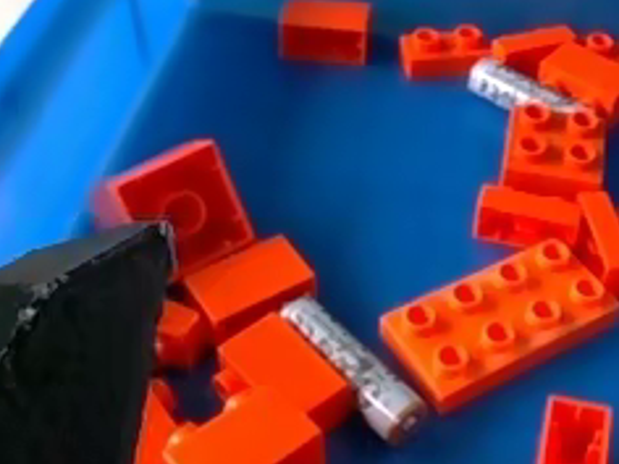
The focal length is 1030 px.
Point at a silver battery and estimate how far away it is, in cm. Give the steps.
Pixel: (386, 399)
Edges: (287, 304), (413, 430)
Apparent size = √((413 − 287)² + (430 − 304)²) = 178 px
Physical size ≈ 4.4 cm
Distance from the camera = focal length × physical size ÷ apparent size = 1030 × 4.4 ÷ 178 = 25.5 cm
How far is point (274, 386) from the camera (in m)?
0.236
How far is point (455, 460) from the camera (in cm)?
24.3
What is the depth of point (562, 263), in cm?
27.5
